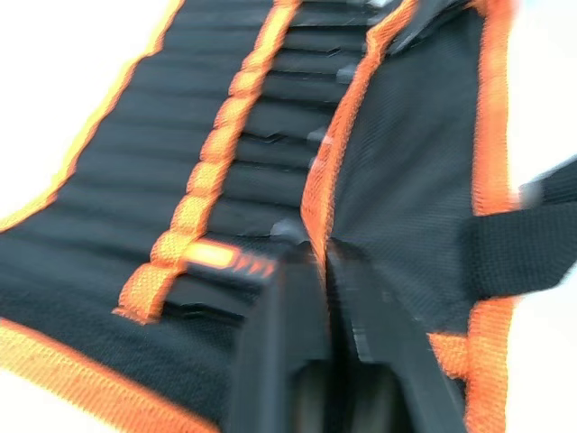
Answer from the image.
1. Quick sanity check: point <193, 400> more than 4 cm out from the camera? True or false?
true
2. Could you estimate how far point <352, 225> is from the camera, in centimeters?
11.5 cm
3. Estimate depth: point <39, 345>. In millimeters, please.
102 mm
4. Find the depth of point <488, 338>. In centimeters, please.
9.4 cm
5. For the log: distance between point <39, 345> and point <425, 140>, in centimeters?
14.4 cm
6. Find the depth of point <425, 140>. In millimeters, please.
133 mm
